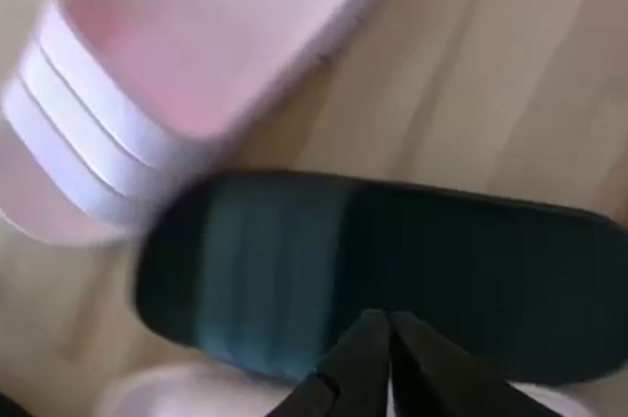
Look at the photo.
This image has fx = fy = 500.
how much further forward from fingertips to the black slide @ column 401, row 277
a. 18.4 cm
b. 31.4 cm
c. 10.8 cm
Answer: c
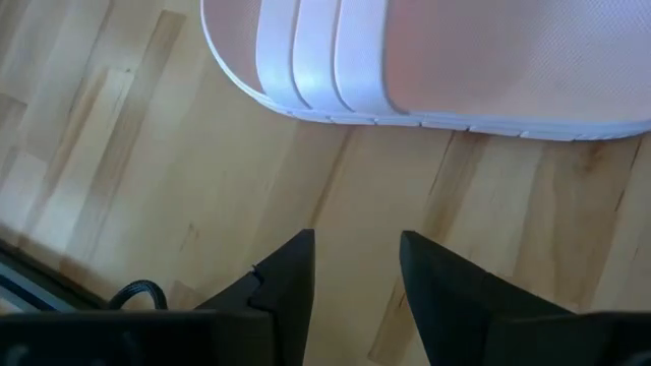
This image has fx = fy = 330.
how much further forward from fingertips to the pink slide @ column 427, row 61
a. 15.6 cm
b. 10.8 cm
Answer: b
